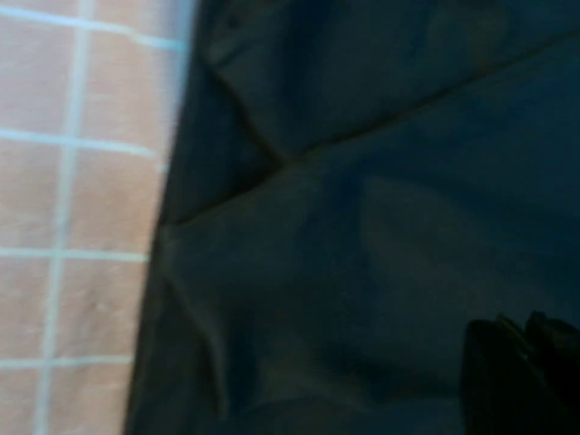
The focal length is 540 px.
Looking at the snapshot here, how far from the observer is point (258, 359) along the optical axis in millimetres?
215

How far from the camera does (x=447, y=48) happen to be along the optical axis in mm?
205

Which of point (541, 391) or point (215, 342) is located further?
point (215, 342)

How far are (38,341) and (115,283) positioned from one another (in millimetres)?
35

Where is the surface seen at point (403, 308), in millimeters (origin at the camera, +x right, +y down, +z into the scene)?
(46, 37, 218)

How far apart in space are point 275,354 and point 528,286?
0.345ft

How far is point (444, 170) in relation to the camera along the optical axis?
0.694 feet

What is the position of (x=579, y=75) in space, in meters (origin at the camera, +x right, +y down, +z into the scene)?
(0.110, -0.054, 0.207)

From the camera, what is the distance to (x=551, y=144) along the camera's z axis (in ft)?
0.691

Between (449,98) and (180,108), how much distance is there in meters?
0.100

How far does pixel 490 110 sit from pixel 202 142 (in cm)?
11.0

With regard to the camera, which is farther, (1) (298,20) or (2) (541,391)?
(1) (298,20)

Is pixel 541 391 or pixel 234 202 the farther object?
pixel 234 202

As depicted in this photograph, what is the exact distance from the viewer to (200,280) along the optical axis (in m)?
0.207

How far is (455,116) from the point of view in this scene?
0.680 feet

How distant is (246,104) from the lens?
0.199 m

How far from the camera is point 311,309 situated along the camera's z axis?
214mm

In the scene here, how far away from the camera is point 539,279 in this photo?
0.712ft

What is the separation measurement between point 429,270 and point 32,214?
0.150 metres

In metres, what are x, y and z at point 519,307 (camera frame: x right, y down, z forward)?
(0.093, 0.036, 0.218)

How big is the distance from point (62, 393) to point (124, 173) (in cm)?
8.8
